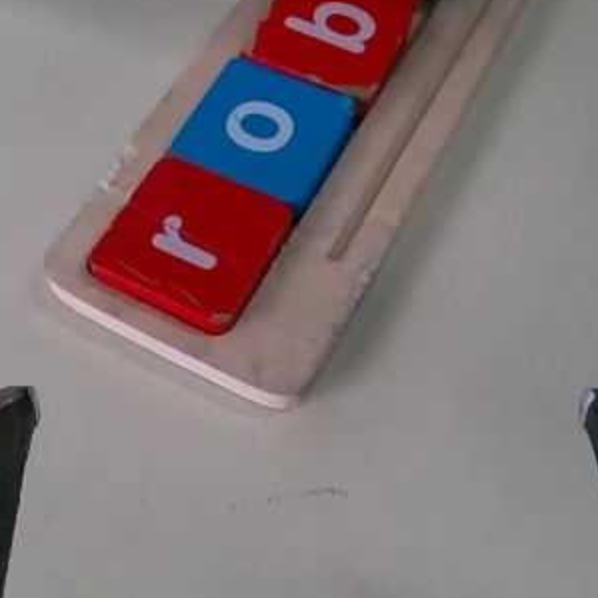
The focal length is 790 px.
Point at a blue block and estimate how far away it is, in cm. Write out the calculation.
Location: (265, 129)
Edges: (205, 97), (333, 162)
Apparent size = √((333 - 205)² + (162 - 97)²) = 144 px
Physical size ≈ 3.2 cm
Depth = focal length × physical size / apparent size = 790 × 3.2 / 144 = 17.6 cm
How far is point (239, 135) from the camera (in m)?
0.169
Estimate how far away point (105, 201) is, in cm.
16.9
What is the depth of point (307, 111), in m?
0.172
